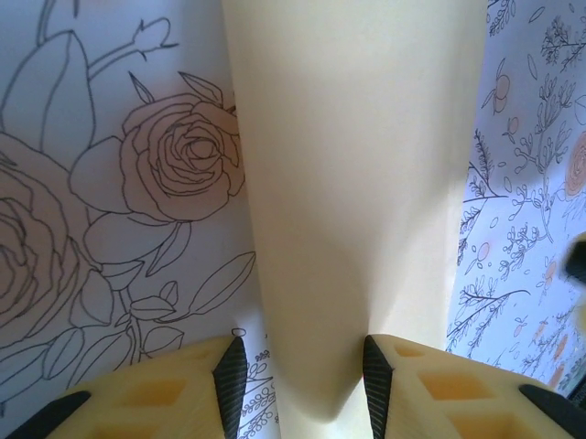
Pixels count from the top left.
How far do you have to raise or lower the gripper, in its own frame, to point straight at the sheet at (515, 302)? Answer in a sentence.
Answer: Move 56mm down.
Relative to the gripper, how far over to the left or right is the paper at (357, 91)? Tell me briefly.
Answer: Best guess: 14mm to the right.
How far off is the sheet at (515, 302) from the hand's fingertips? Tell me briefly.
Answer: Something like 161mm.
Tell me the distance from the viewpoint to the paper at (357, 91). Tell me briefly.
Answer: 91mm.
